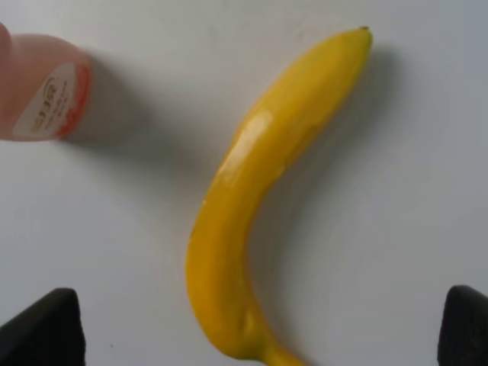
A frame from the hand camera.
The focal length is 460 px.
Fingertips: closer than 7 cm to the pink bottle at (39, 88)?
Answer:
no
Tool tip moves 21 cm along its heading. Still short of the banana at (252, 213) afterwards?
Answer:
no
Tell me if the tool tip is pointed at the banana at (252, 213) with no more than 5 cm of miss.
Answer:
yes
